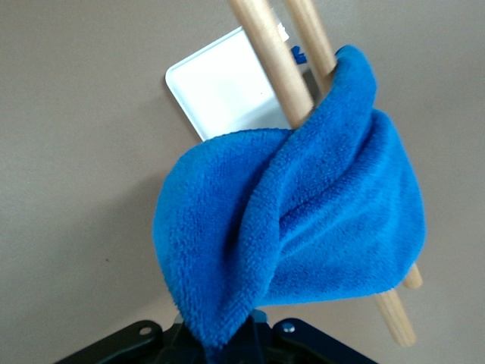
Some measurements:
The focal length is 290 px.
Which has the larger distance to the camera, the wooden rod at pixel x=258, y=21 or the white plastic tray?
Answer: The white plastic tray
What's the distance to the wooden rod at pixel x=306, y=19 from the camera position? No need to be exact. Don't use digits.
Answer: Sixteen centimetres
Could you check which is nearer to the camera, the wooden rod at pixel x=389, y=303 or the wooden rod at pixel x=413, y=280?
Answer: The wooden rod at pixel x=389, y=303
